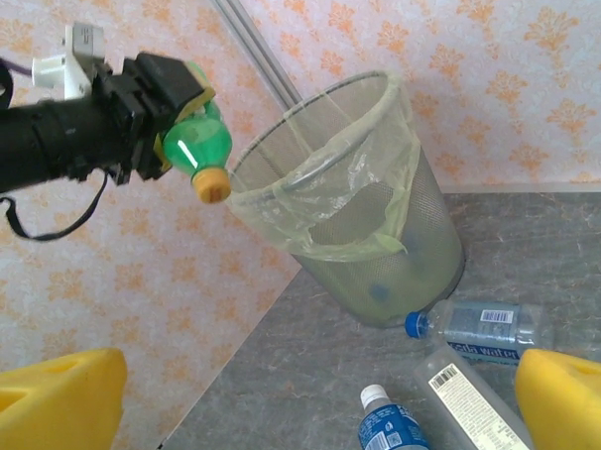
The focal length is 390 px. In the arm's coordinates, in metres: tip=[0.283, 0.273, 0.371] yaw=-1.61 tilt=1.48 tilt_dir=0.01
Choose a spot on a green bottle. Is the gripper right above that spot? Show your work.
Green bottle: at (195, 144)
Where the gripper would land: below the picture
Gap right in the picture ≈ -0.109 m
Gap up in the picture ≈ 0.252 m
Picture right, in the arm's axes = (cos(yaw), sin(yaw)) = (cos(-1.61), sin(-1.61)) = (-0.039, -0.999)
Picture up, in the arm's axes = (-sin(yaw), cos(yaw)) = (0.999, -0.039)
Move = gap right × picture right + gap up × picture up = -0.109 × (-0.039, -0.999) + 0.252 × (0.999, -0.039) = (0.256, 0.099) m
New position = tip + move = (0.283, 0.273) + (0.256, 0.099) = (0.539, 0.372) m
Distance to move = √(0.256² + 0.099²) = 0.274 m
Lined up (within 0.02 m)? 0.274 ≥ 0.02, so no
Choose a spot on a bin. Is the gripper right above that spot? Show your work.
Bin: at (417, 235)
Where the gripper would land: below the picture
Gap right in the picture ≈ 0.003 m
Gap up in the picture ≈ 0.333 m
Picture right, in the arm's axes = (cos(yaw), sin(yaw)) = (cos(-1.61), sin(-1.61)) = (-0.039, -0.999)
Picture up, in the arm's axes = (-sin(yaw), cos(yaw)) = (0.999, -0.039)
Move = gap right × picture right + gap up × picture up = 0.003 × (-0.039, -0.999) + 0.333 × (0.999, -0.039) = (0.333, -0.016) m
New position = tip + move = (0.283, 0.273) + (0.333, -0.016) = (0.616, 0.257) m
Distance to move = √(0.333² + (-0.016)²) = 0.333 m
Lined up (within 0.02 m)? 0.333 ≥ 0.02, so no
